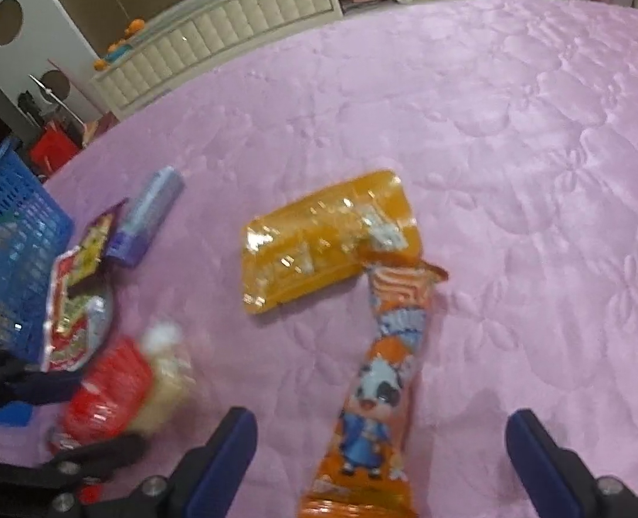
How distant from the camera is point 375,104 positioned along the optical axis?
23.3cm

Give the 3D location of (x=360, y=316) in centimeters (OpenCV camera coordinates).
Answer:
(1.8, 2.5, 15.4)

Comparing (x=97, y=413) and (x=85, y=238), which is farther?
(x=85, y=238)

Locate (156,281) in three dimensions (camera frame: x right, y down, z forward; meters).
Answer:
(-0.106, 0.011, 0.217)

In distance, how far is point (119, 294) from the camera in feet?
0.743

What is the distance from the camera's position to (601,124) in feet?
0.542

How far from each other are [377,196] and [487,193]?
0.185 ft

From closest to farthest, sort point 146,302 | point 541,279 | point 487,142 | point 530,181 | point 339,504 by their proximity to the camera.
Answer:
point 339,504, point 541,279, point 530,181, point 487,142, point 146,302

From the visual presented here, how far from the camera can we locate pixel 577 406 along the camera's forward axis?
10.1 centimetres

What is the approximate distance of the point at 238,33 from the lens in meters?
1.247

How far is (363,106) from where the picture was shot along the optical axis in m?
0.237

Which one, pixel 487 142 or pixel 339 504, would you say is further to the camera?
pixel 487 142

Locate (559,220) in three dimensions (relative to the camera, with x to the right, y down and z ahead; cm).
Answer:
(11.3, -2.3, 14.4)

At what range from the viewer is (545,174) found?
16.0 centimetres

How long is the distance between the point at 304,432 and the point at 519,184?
15.9 cm

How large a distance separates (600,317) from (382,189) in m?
0.121

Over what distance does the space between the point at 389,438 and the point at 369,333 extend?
2.11 inches

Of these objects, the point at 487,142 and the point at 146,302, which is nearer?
the point at 487,142

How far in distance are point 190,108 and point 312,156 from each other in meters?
0.204

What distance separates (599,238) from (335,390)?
0.142m

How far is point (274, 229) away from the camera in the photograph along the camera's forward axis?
0.189 meters

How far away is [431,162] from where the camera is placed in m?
0.188

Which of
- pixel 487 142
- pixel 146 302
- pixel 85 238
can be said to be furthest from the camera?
pixel 85 238
